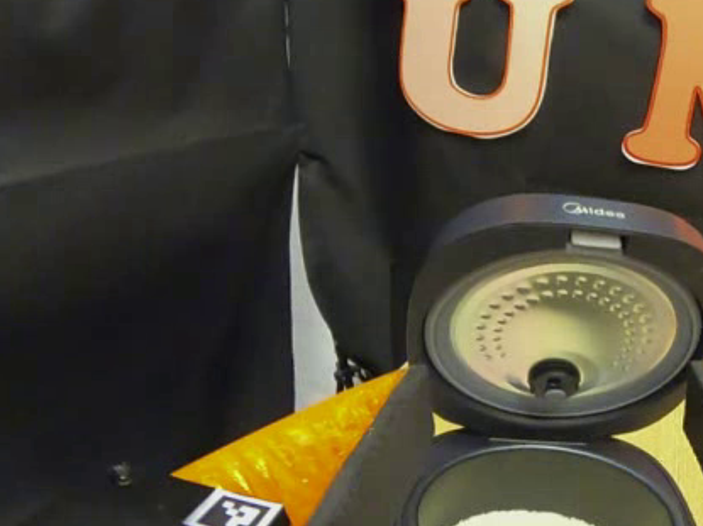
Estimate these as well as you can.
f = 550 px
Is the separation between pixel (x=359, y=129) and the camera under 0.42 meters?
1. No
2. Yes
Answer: 1
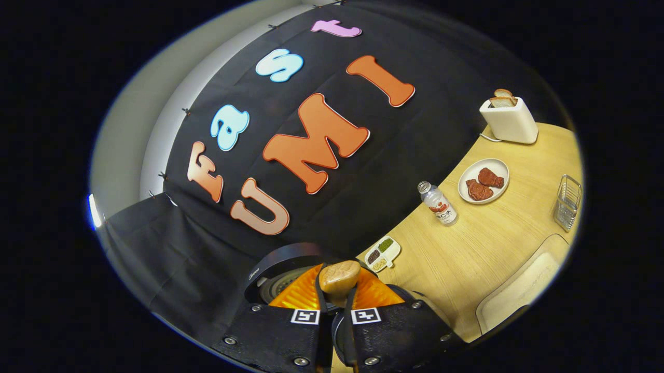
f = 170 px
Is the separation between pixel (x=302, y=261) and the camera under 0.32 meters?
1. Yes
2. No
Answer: 1
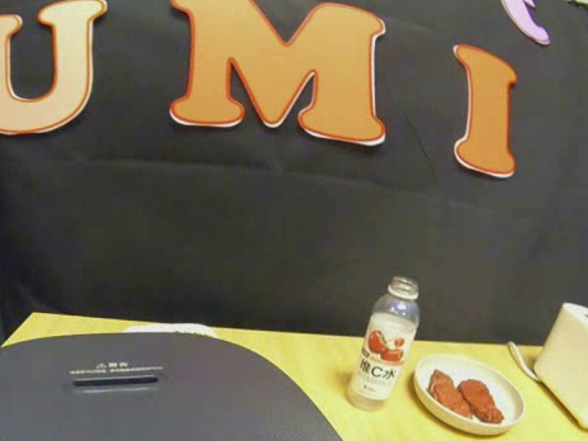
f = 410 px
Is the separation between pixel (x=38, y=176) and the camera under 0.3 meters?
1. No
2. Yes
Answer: 1
